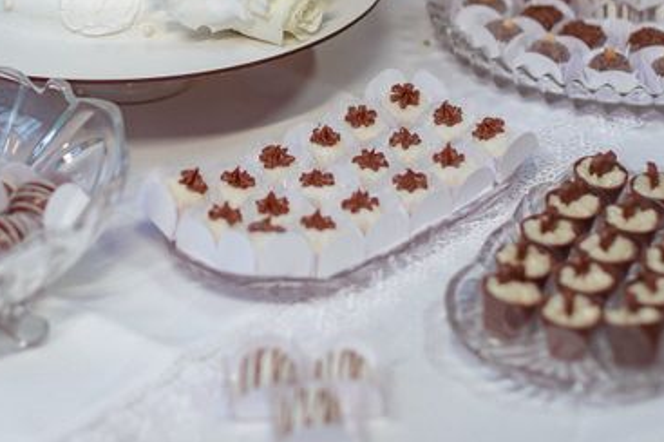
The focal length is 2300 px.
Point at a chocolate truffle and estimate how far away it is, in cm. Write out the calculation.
Position in the image: (507, 301)
Edges: (500, 337), (514, 267)
Size in pixels = √((514 − 500)² + (337 − 267)²) = 71 px
Real size ≈ 3.5 cm
Distance from the camera = focal length × real size ÷ size in pixels = 2300 × 3.5 ÷ 71 = 113.4 cm
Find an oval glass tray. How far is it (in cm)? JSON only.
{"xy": [601, 365], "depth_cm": 110.6}
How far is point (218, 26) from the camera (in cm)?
130.3
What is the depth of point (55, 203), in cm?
118.7
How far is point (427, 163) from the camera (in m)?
1.26
